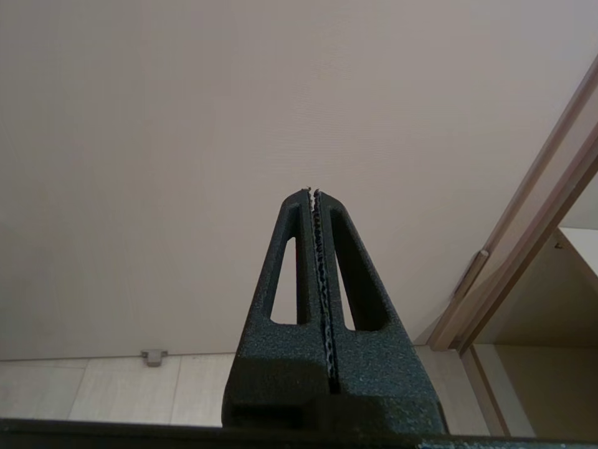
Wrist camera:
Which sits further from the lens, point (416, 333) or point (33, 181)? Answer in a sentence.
Looking at point (33, 181) and point (416, 333), the one further back is point (416, 333).

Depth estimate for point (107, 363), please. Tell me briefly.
The camera's distance to point (107, 363) comes out to 823 millimetres.

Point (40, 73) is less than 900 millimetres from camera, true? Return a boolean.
True

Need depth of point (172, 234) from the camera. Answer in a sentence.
From where the picture was taken, point (172, 234) is about 619 millimetres away.

